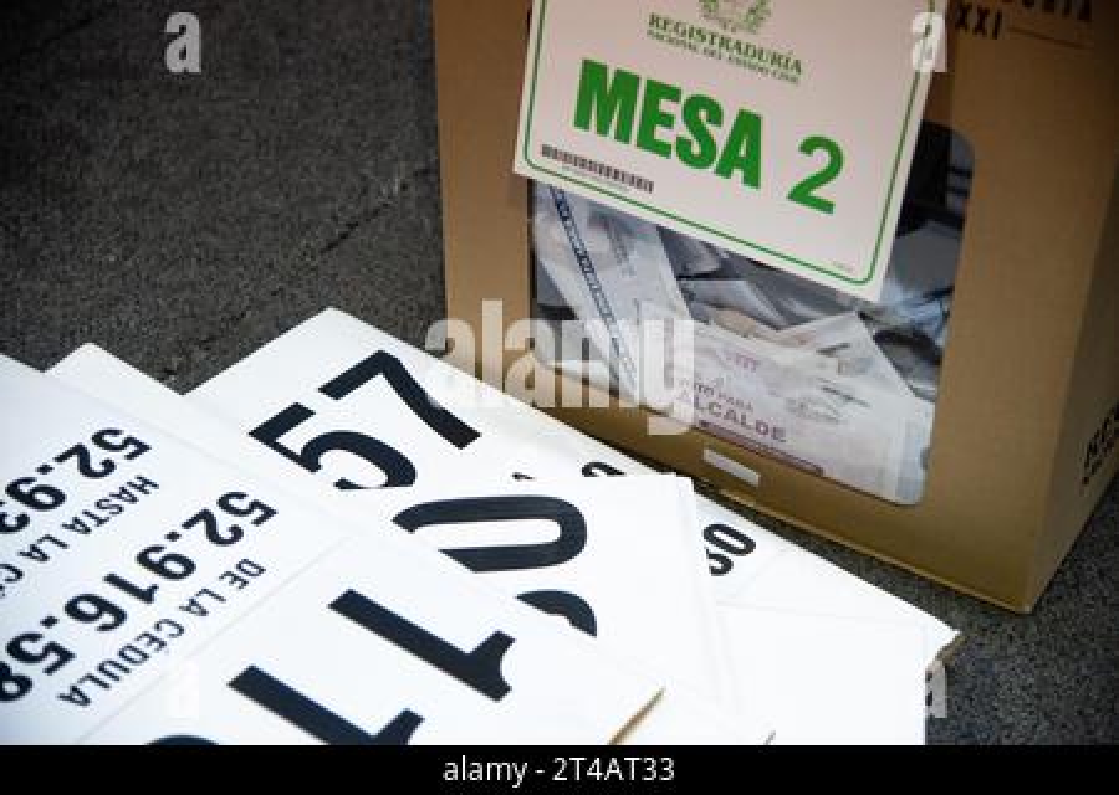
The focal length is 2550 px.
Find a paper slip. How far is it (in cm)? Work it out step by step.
Location: (488, 445)
Opposite edges: (242, 363), (951, 632)
Apparent span = √((951 - 242)² + (632 - 363)²) = 758 px
True span ≈ 39.8 cm
Depth = focal length × true span / apparent span = 2550 × 39.8 / 758 = 133.9 cm
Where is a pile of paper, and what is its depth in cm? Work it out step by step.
Location: (762, 339)
Opposite edges: (533, 249), (931, 403)
Apparent span = √((931 - 533)² + (403 - 249)²) = 427 px
True span ≈ 20.9 cm
Depth = focal length × true span / apparent span = 2550 × 20.9 / 427 = 124.8 cm
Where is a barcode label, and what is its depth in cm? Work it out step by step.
Location: (598, 170)
Opposite edges: (540, 147), (652, 190)
Apparent span = √((652 - 540)² + (190 - 147)²) = 120 px
True span ≈ 5.7 cm
Depth = focal length × true span / apparent span = 2550 × 5.7 / 120 = 121.1 cm
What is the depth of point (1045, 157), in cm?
110.2
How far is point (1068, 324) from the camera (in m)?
1.138
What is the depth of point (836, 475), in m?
1.268
